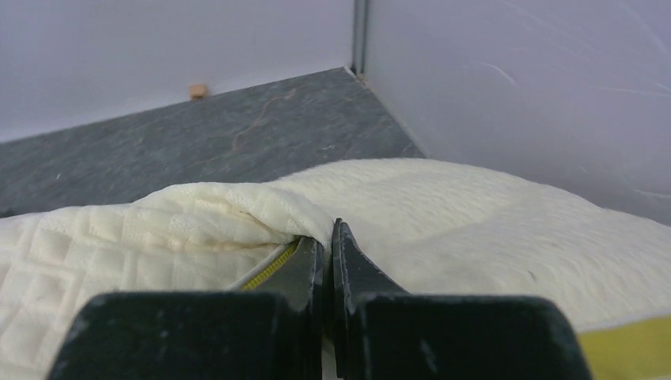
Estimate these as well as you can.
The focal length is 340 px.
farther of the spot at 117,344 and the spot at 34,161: The spot at 34,161
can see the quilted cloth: Yes
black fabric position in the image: Not found
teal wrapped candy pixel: Not in frame
